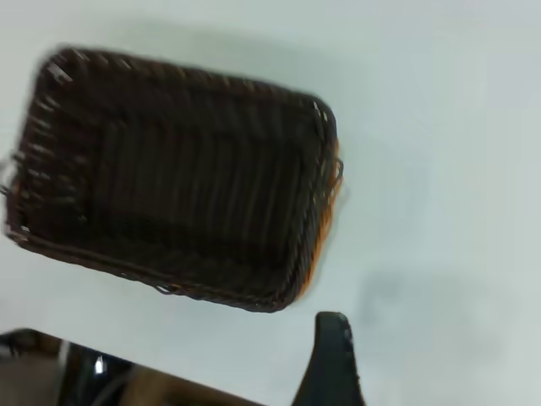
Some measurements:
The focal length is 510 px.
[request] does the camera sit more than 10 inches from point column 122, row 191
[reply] yep
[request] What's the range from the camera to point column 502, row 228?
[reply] 21.6 inches
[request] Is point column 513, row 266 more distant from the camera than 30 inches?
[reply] nope
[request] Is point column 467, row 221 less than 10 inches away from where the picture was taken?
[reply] nope
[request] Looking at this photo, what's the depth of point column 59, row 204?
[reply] 22.8 inches
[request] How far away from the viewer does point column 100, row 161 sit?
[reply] 24.0 inches
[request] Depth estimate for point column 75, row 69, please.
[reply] 20.9 inches
